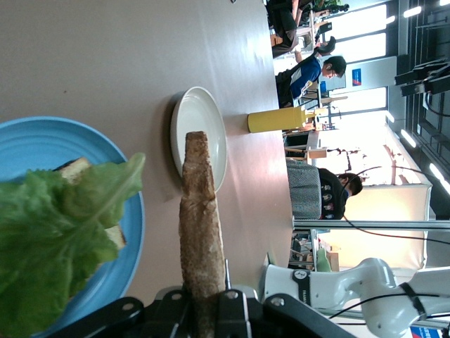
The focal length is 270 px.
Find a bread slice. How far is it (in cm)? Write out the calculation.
Position in the image: (200, 232)
Edges: (179, 235), (220, 233)
Span in the image = √((220 − 179)² + (235 − 233)²) = 41 px
Actual span ≈ 1.9 cm
Distance = focal length × actual span ÷ span in the image = 270 × 1.9 ÷ 41 = 12.5 cm
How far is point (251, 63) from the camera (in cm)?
95.7
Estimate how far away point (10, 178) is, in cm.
21.5
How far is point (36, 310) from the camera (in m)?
0.204
